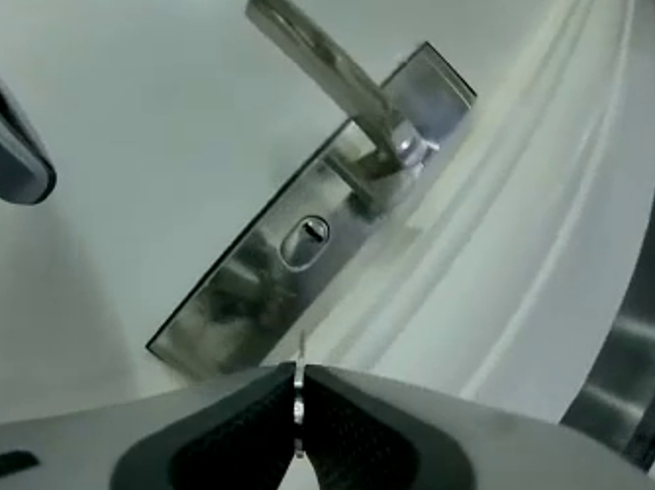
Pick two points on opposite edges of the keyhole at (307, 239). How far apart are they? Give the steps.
Physical size ~ 4.2 cm
Edge pixels: (286, 266), (325, 219)
Apparent size = sqrt((325 - 286)**2 + (266 - 219)**2) = 61 px
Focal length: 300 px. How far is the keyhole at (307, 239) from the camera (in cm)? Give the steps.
Depth = focal length * physical size / apparent size = 300 * 4.2 / 61 = 20.7 cm
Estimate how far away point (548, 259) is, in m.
0.19
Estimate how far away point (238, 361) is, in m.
0.20
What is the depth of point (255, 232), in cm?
20.1
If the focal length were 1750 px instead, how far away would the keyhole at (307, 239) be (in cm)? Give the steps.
Depth = focal length * physical size / apparent size = 1750 * 4.2 / 61 = 120.5 cm
